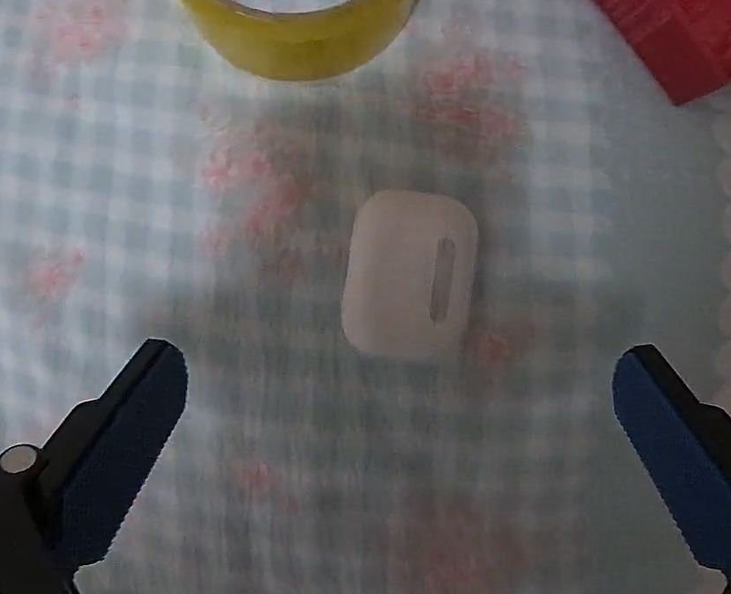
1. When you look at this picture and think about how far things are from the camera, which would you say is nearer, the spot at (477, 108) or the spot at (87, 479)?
The spot at (87, 479)
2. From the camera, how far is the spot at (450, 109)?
186 mm
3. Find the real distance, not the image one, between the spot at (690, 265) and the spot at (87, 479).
218 mm
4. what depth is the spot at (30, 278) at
180 mm
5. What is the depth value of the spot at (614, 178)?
191 mm
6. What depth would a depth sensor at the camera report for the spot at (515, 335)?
193 mm
